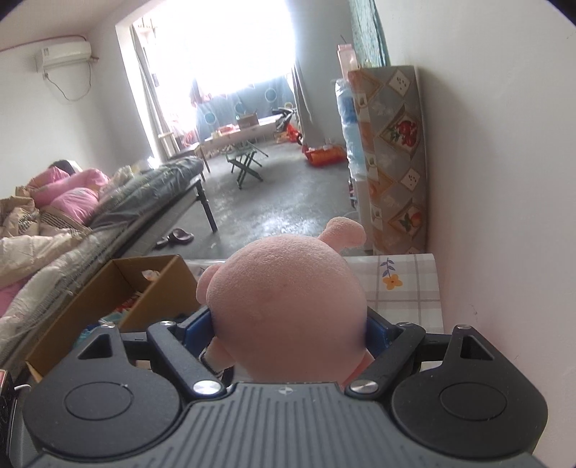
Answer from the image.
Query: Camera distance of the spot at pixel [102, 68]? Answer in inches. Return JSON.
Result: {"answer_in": 83.9}
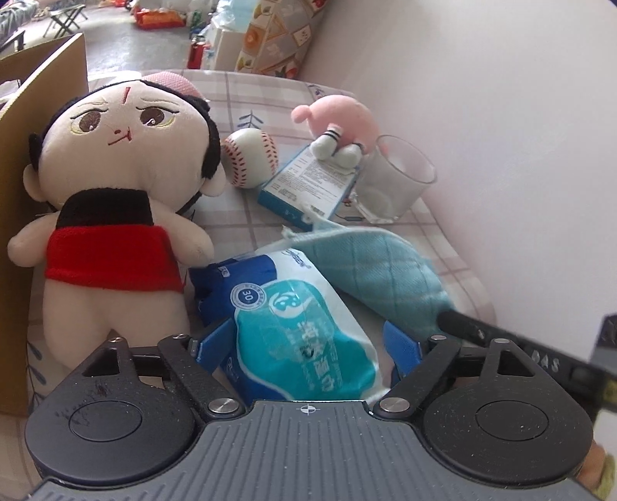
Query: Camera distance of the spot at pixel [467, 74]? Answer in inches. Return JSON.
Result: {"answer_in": 14.7}
